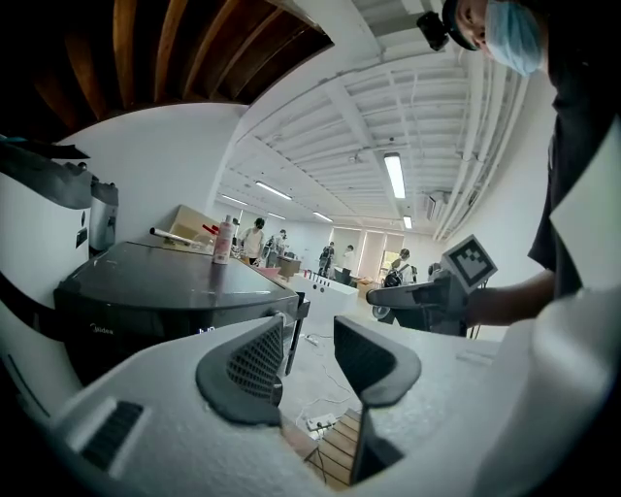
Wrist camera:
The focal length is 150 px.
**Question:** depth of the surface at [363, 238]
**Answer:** I'd say 462.5 cm.

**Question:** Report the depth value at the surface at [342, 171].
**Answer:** Depth: 275.1 cm.

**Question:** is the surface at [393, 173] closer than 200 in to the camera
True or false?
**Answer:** true

